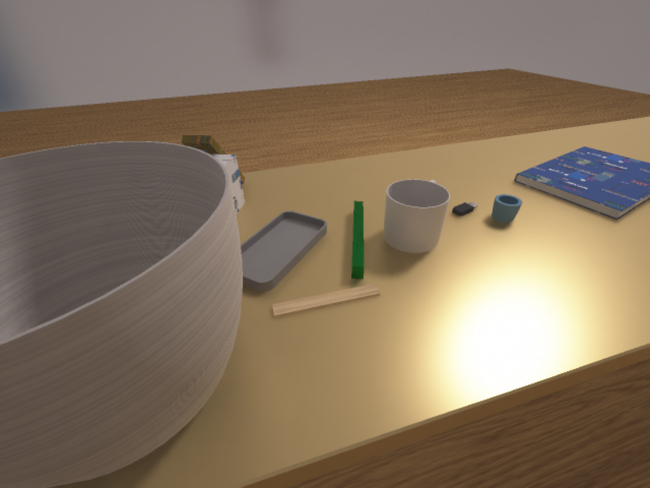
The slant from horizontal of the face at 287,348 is 0°.
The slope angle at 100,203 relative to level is 85°.
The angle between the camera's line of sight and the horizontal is 36°.
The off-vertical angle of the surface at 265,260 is 90°.
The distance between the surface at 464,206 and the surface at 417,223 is 141 millimeters.
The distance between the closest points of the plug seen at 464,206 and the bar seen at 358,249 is 130 millimeters.
